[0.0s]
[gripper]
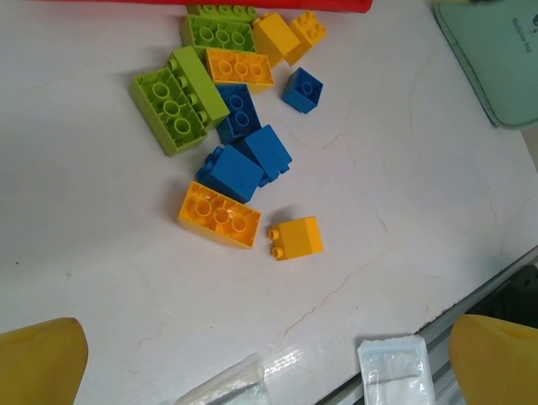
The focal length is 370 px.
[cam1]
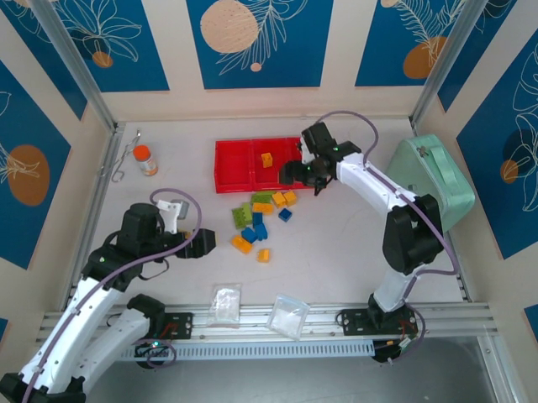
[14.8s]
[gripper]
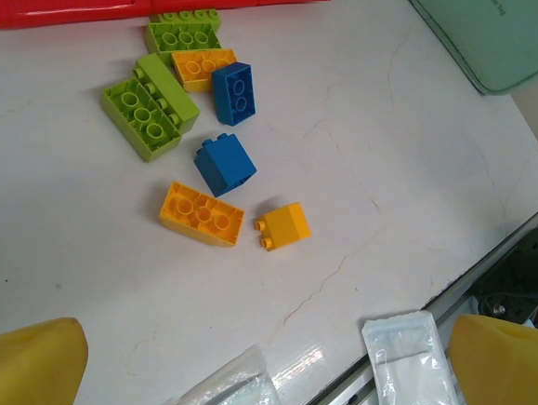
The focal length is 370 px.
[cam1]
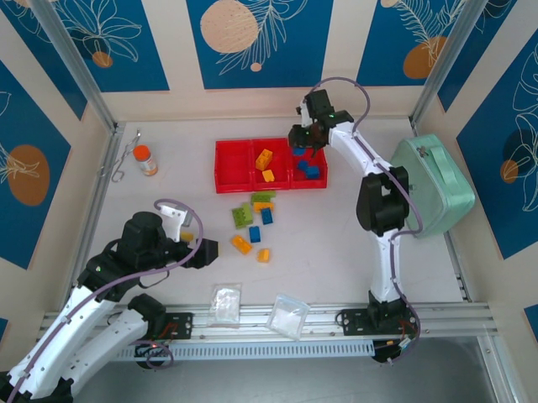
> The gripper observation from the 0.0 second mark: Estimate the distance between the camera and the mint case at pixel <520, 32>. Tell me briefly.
Looks like 51.9 centimetres.
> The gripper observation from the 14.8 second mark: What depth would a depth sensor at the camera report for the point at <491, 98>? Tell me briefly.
It's 60.6 centimetres away.
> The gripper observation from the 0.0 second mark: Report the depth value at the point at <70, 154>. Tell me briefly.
It's roughly 25.4 centimetres from the lens.
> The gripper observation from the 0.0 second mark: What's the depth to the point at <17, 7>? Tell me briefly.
It's 25.8 centimetres away.
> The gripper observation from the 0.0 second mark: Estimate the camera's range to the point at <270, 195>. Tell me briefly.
The point at <270, 195> sits about 33.6 centimetres away.
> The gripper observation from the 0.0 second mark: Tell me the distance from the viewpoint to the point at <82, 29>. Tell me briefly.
Looks like 28.0 centimetres.
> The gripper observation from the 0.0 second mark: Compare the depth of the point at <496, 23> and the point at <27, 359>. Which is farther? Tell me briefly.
My answer is the point at <496, 23>.
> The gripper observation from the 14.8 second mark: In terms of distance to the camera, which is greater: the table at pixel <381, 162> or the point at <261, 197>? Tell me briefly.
The table at pixel <381, 162> is deeper.
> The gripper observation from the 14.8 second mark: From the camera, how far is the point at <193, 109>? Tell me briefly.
Estimated at 29.8 centimetres.
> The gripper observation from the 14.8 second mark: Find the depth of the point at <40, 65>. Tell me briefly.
About 28.3 centimetres from the camera.
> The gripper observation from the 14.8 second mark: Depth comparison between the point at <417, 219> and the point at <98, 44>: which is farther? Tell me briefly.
The more distant is the point at <417, 219>.
